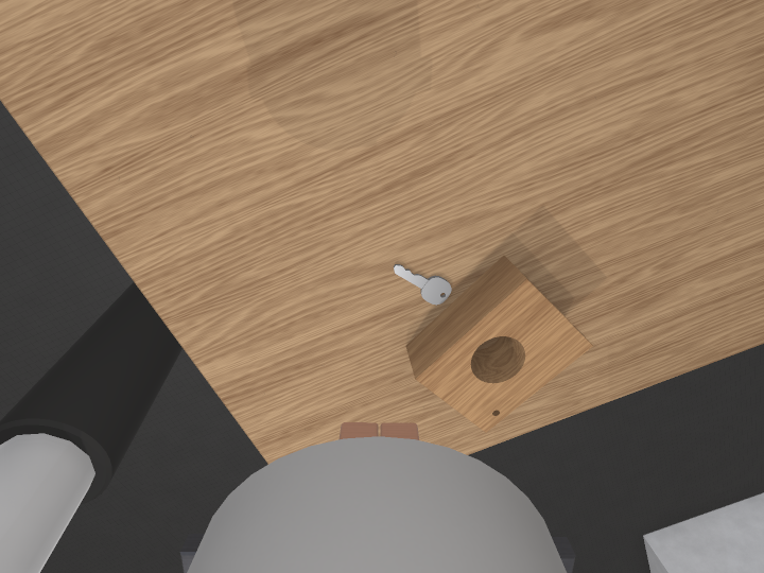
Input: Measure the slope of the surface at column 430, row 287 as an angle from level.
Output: 2 deg
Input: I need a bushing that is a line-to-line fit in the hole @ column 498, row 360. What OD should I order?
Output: 38 mm
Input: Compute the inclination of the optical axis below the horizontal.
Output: 64 deg
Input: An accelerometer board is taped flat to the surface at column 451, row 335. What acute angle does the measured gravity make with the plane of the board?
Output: 0 deg
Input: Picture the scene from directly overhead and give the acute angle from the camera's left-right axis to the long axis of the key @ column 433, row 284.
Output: 34 deg
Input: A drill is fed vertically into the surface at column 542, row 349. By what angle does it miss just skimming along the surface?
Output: 90 deg
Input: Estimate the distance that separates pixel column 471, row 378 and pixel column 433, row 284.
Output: 70 mm
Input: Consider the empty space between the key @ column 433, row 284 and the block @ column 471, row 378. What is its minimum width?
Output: 7 mm
